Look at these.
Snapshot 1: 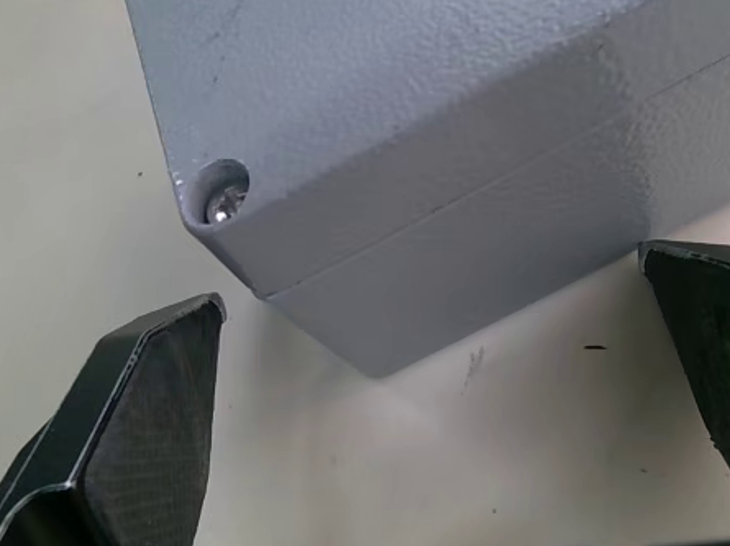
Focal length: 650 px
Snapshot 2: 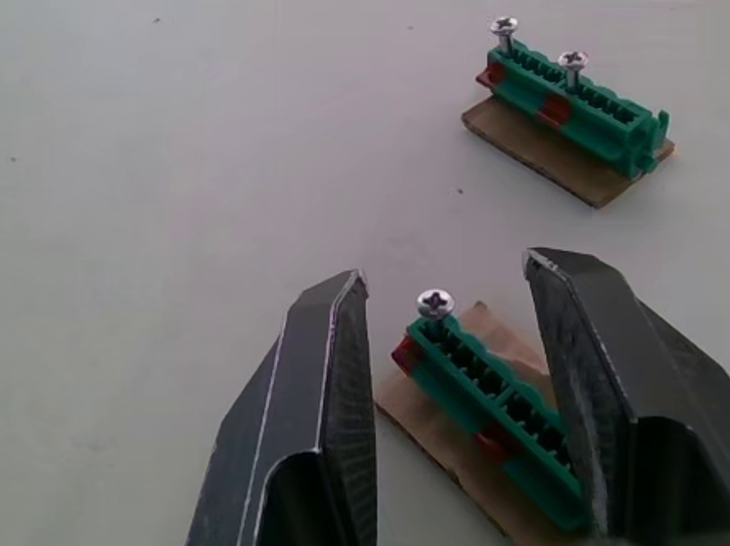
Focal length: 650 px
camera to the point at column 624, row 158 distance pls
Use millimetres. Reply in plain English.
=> The range from the camera to the point at column 624, row 158 is 142 millimeters.
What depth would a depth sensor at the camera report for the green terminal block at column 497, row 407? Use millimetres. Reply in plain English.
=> From the look of it, the green terminal block at column 497, row 407 is 105 millimeters from the camera.
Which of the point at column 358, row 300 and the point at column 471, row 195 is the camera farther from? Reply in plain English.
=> For the point at column 358, row 300 versus the point at column 471, row 195, the deeper object is the point at column 471, row 195.
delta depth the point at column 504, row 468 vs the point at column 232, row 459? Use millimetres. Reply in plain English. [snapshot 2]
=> The point at column 504, row 468 is more remote from the camera than the point at column 232, row 459 by 41 millimeters.
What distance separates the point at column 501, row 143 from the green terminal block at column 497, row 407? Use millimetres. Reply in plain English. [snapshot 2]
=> A straight line from the point at column 501, row 143 to the green terminal block at column 497, row 407 would be 87 millimeters long.
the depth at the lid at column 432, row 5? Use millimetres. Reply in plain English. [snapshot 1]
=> The z-distance from the camera to the lid at column 432, row 5 is 71 millimeters.
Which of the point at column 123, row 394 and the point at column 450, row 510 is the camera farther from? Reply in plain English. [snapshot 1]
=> Of the two, the point at column 123, row 394 and the point at column 450, row 510, the farther is the point at column 450, row 510.
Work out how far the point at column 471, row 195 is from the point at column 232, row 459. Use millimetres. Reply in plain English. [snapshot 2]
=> Going straight from the point at column 471, row 195 to the point at column 232, row 459 covers 115 millimeters.
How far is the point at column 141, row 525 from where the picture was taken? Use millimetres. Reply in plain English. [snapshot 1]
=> The camera sees the point at column 141, row 525 at a depth of 70 millimeters.
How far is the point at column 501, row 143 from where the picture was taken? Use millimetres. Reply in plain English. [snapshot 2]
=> The point at column 501, row 143 sits 169 millimeters from the camera.
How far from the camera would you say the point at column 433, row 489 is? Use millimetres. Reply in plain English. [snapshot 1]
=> The picture puts the point at column 433, row 489 at a depth of 108 millimeters.
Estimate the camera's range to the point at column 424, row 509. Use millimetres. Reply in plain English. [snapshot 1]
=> The point at column 424, row 509 sits 107 millimeters from the camera.
